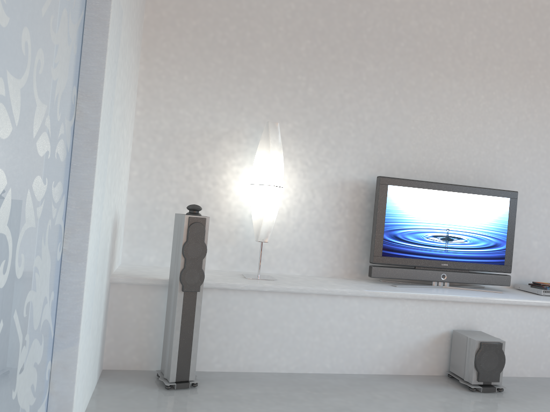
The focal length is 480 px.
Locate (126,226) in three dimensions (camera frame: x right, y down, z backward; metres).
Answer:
(-1.20, 0.17, -3.86)

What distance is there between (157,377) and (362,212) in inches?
86.8

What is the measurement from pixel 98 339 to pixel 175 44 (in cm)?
240

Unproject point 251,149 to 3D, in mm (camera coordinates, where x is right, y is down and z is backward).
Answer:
(-200, -484, -4071)

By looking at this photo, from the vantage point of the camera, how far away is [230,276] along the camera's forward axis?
147 inches

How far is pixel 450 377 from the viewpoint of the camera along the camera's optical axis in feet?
12.3

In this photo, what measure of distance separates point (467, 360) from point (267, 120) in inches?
97.3

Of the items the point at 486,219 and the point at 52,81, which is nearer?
the point at 52,81

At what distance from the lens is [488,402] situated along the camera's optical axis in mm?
3293

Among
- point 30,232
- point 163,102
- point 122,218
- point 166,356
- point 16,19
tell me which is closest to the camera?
point 16,19

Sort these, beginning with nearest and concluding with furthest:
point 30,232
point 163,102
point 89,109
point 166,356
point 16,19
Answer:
1. point 16,19
2. point 30,232
3. point 89,109
4. point 166,356
5. point 163,102

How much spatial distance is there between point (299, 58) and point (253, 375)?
2.64 m

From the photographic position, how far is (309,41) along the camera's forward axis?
4.17 m

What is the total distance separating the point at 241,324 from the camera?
3459 mm

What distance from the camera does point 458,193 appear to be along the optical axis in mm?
4220

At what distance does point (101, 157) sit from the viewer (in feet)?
7.72

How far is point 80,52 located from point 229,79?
2.02 metres

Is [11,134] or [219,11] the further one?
[219,11]

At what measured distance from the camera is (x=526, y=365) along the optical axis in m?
3.96

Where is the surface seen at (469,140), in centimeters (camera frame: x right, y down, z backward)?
(184, -62, -451)

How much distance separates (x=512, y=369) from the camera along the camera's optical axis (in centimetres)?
394

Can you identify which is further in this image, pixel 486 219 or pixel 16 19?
pixel 486 219

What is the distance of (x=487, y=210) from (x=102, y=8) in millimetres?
3562
